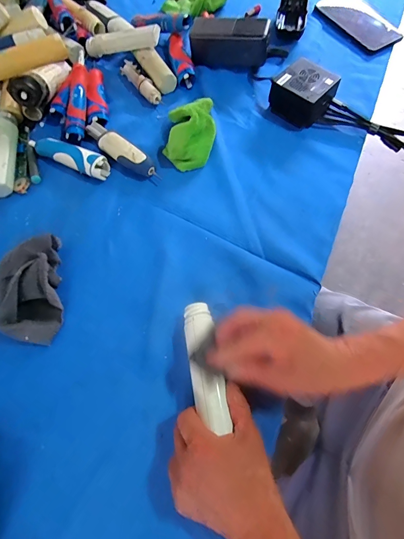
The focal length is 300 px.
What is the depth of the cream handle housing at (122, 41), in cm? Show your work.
Endpoints: (85, 48), (159, 35)
Real size ≈ 12.9 cm
Size in pixels = sqrt((159 - 85)^2 + (48 - 35)^2) = 75 px
Distance = focal length * real size / size in pixels = 300 * 12.9 / 75 = 51.6 cm
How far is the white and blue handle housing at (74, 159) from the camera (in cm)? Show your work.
Endpoints: (28, 141), (110, 170)
Real size ≈ 13.0 cm
Size in pixels = sqrt((110 - 28)^2 + (170 - 141)^2) = 87 px
Distance = focal length * real size / size in pixels = 300 * 13.0 / 87 = 44.8 cm
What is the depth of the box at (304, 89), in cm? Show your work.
Endpoints: (316, 65), (284, 120)
Real size ≈ 9.9 cm
Size in pixels = sqrt((316 - 284)^2 + (120 - 65)^2) = 64 px
Distance = focal length * real size / size in pixels = 300 * 9.9 / 64 = 46.4 cm
